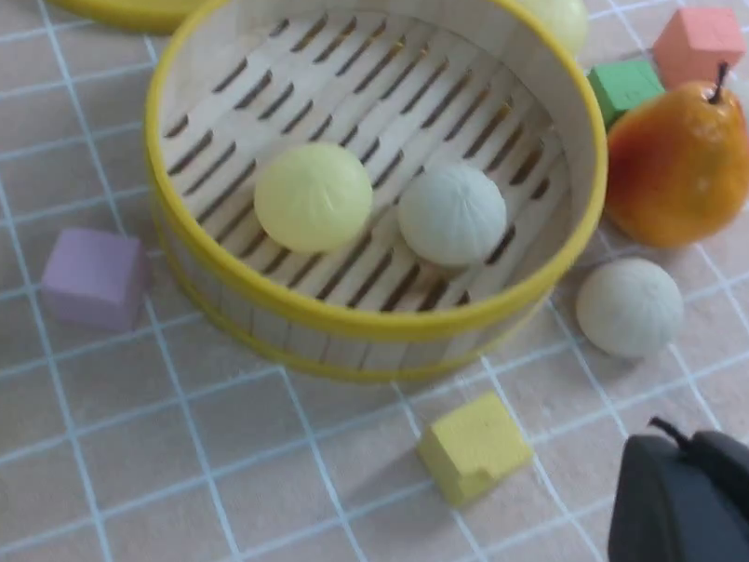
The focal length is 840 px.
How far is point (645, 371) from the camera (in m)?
0.43
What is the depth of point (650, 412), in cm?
41.6
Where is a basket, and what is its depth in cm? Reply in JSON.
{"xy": [359, 50], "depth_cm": 46.6}
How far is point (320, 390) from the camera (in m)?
0.40
